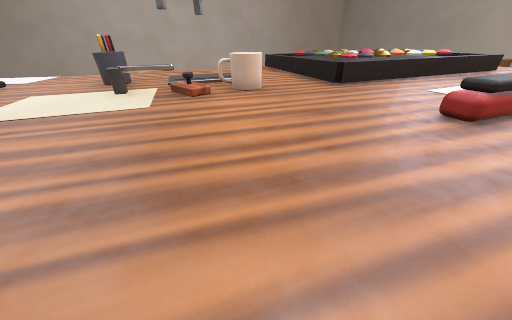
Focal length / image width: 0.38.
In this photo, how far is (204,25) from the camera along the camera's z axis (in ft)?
10.520

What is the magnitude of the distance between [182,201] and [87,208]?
0.257 ft

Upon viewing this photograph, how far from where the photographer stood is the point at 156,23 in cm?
300.9

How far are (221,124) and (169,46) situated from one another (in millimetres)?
3555

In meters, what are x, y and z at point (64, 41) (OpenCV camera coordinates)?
(-2.606, -1.613, 2.786)

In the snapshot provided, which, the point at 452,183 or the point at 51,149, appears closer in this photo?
the point at 452,183

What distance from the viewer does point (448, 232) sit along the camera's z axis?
0.478ft

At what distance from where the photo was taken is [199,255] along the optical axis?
133mm

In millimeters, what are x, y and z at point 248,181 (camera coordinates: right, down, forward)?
(-7, 21, 203)

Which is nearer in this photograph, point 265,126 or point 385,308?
point 385,308

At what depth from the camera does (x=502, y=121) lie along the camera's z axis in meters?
0.340

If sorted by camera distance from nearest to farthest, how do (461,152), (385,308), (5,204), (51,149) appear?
(385,308), (5,204), (461,152), (51,149)

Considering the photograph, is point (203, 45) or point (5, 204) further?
point (203, 45)

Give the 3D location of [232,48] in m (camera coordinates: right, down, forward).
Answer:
(-0.400, -1.897, 3.483)

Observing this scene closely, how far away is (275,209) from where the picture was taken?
16.8 cm

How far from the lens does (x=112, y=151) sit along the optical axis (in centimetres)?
26.5

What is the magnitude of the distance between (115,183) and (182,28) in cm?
370.3

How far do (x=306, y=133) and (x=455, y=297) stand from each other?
23.1cm

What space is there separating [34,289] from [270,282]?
134 mm

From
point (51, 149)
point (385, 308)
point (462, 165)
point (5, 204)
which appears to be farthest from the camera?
point (51, 149)

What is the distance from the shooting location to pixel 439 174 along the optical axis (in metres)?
0.209

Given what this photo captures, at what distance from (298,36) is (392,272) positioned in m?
4.353

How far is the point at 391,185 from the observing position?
0.194 m
